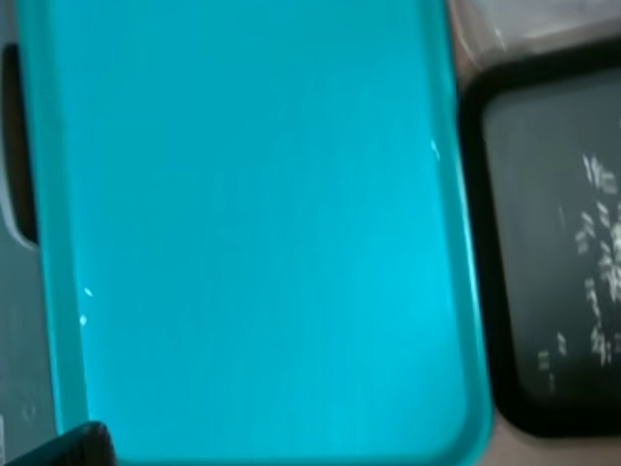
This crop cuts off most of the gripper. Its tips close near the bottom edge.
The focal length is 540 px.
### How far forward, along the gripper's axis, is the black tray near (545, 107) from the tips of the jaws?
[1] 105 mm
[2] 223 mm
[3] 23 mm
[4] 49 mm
2

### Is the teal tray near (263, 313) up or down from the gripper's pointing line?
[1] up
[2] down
2

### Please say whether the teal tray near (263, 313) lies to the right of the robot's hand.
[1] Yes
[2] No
2

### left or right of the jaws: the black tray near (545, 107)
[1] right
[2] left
1

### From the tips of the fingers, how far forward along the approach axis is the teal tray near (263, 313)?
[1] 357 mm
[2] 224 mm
2

